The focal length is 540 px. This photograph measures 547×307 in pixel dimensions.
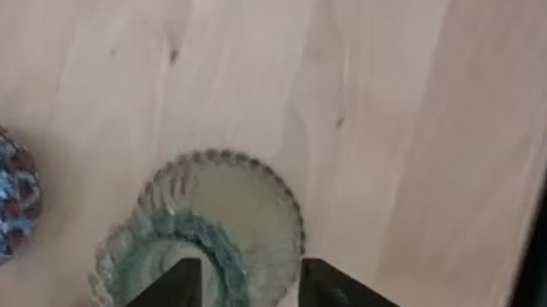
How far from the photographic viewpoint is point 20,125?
0.704 feet

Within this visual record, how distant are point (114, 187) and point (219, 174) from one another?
44 mm

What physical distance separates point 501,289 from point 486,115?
65mm

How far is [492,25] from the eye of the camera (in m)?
0.212

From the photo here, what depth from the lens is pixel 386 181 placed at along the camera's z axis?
0.212 meters

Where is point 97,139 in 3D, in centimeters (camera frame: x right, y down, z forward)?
(-7.2, -0.6, 21.4)

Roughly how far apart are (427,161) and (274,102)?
0.061 m

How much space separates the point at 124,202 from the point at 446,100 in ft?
0.426

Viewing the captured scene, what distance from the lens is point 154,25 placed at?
0.214 metres

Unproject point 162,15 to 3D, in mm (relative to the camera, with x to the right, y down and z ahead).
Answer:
(-45, -55, 215)

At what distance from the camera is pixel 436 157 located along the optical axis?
0.212m

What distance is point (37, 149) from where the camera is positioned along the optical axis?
21.4cm

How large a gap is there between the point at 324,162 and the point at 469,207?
5.6 centimetres

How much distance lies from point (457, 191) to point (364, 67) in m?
0.058

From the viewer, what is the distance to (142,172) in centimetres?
21.4

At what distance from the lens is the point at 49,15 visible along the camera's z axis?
0.215 meters

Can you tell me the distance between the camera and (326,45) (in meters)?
0.213

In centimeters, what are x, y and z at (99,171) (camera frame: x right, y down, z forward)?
(-7.2, 0.7, 21.4)
